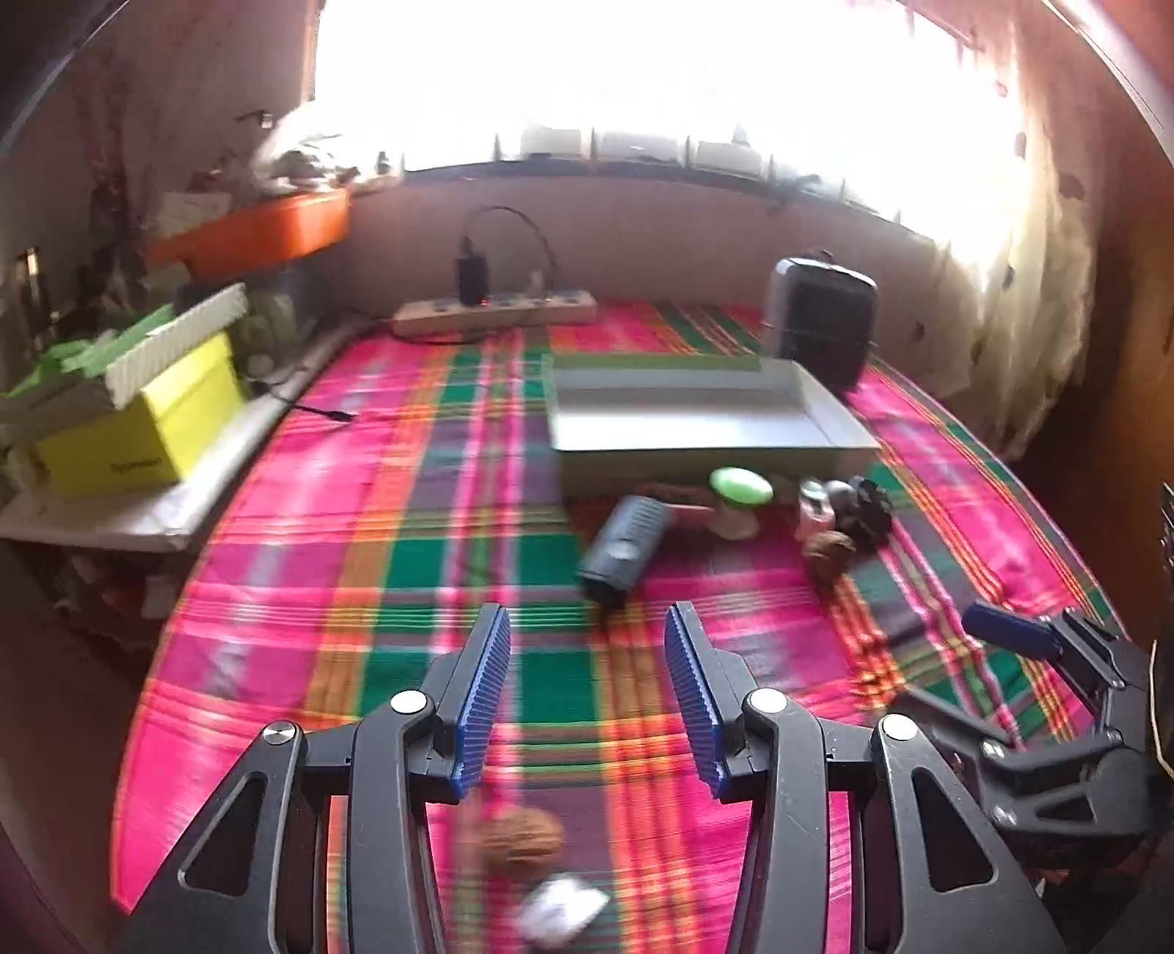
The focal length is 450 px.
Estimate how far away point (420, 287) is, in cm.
59.5
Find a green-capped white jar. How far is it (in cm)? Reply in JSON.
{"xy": [739, 503], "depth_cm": 24.6}
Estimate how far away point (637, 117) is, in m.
0.486
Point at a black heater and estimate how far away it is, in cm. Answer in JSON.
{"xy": [821, 323], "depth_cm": 37.8}
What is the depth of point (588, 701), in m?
0.185
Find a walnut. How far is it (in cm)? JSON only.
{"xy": [829, 553], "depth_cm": 22.4}
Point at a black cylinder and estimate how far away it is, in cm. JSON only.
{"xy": [624, 547], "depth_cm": 22.6}
